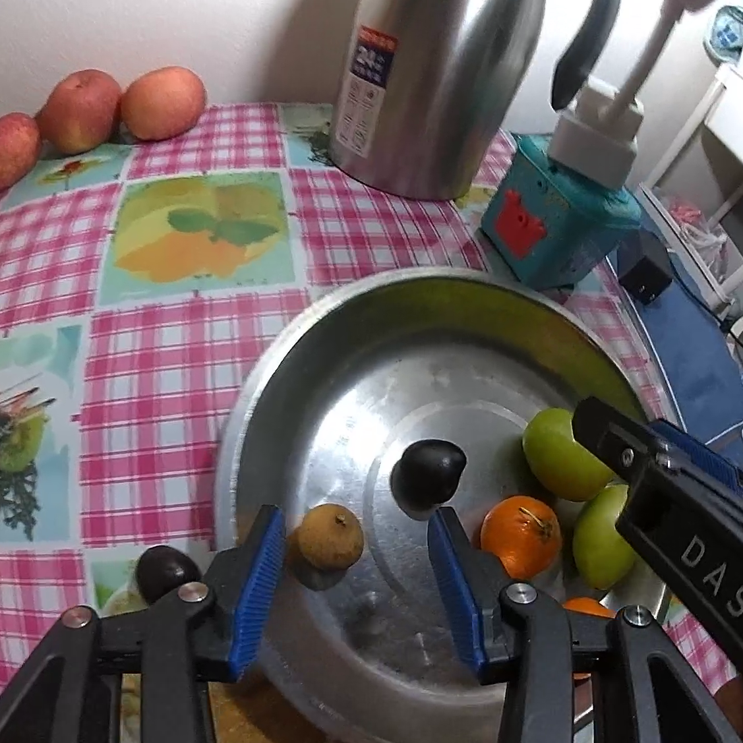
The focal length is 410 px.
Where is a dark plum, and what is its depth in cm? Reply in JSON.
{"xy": [427, 472], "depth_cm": 16.5}
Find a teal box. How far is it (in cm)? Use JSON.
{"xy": [556, 235], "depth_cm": 20.6}
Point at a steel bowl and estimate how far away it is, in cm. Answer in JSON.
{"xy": [279, 379], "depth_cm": 15.9}
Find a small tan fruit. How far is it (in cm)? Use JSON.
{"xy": [329, 536], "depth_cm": 14.6}
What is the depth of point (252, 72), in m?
0.273
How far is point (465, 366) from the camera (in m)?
0.212
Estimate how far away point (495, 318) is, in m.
0.208
